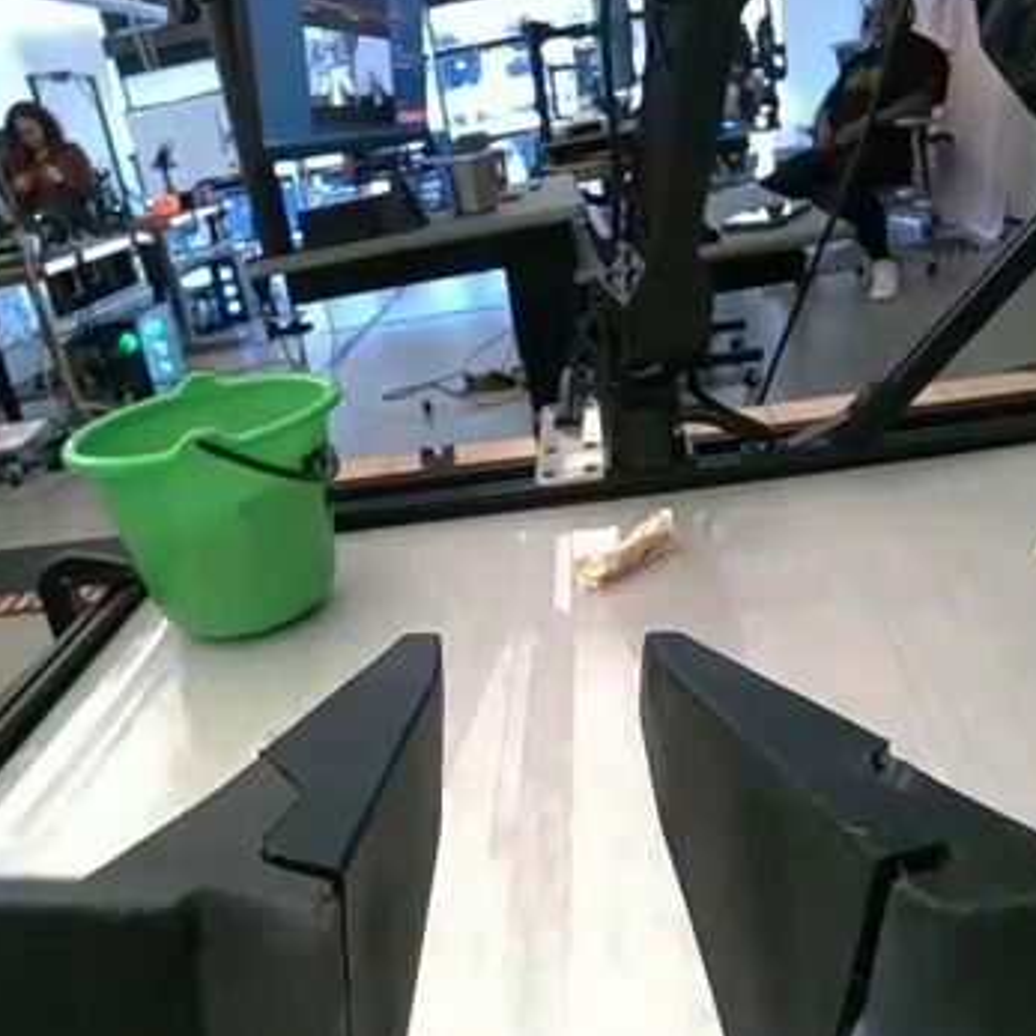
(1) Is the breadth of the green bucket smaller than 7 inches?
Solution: yes
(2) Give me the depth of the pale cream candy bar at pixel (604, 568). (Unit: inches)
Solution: around 22.8 inches
